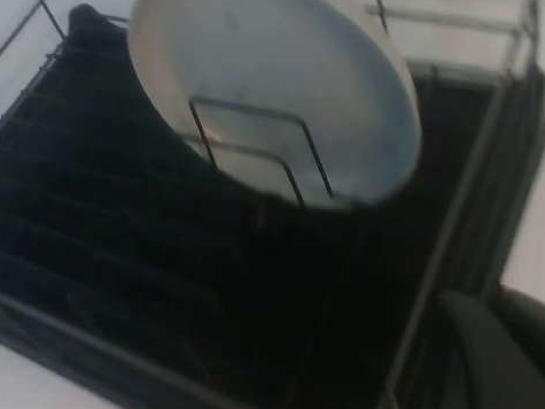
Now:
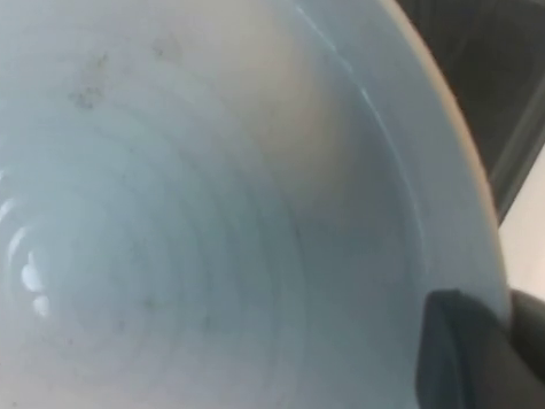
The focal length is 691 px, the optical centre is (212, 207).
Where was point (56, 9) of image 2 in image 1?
out of view
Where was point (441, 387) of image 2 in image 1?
on the gripper
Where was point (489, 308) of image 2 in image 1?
on the gripper
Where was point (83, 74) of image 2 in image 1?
out of view
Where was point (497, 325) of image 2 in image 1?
on the gripper
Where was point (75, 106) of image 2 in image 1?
out of view
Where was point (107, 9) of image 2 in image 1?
out of view
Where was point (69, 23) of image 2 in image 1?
out of view
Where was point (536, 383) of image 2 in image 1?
on the gripper
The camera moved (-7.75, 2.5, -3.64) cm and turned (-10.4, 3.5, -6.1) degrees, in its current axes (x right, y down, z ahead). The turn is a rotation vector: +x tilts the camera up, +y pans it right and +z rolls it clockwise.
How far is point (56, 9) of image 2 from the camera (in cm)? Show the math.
In image 1: out of view, so can't triangulate
Depth by eye ≈ 14.3 cm
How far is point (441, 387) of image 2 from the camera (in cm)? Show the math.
In image 1: it moves with the camera, so can't triangulate
Depth by eye ≈ 10.6 cm
